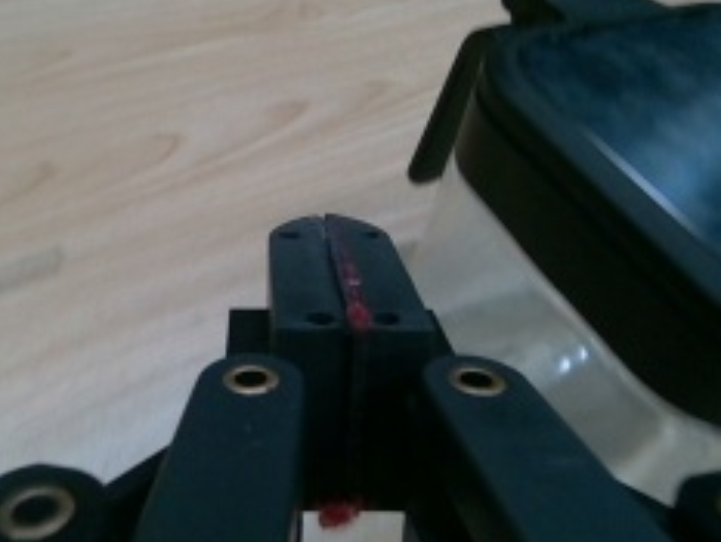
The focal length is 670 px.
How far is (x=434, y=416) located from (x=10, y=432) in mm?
113

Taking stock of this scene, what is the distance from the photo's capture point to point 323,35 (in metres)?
0.274

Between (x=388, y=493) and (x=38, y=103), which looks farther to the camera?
(x=38, y=103)

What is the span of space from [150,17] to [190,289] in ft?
0.470

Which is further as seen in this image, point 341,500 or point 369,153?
point 369,153

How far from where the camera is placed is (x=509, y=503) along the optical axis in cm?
5.8

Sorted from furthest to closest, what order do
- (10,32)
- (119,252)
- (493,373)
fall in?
(10,32) → (119,252) → (493,373)

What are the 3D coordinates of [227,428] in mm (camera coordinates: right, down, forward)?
(-13, 15, 64)

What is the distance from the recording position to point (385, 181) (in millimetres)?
221

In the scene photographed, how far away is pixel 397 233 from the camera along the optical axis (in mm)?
207

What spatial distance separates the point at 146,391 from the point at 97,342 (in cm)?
1.9

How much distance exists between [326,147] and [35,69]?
4.33 inches

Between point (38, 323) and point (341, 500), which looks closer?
point (341, 500)

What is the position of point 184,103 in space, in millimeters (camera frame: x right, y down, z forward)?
(-62, -59, 228)

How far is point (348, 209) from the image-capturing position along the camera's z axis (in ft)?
0.687

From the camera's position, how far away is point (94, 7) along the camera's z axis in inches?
10.17

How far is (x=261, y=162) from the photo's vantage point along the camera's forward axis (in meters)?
0.216

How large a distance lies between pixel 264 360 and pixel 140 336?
10.1 centimetres

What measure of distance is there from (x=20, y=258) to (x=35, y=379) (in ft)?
0.128

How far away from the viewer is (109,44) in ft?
0.798

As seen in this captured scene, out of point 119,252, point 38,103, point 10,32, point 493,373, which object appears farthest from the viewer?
point 10,32

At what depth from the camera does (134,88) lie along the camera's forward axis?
0.228 meters

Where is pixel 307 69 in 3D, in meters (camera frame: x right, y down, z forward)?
(-0.020, -0.078, 0.255)
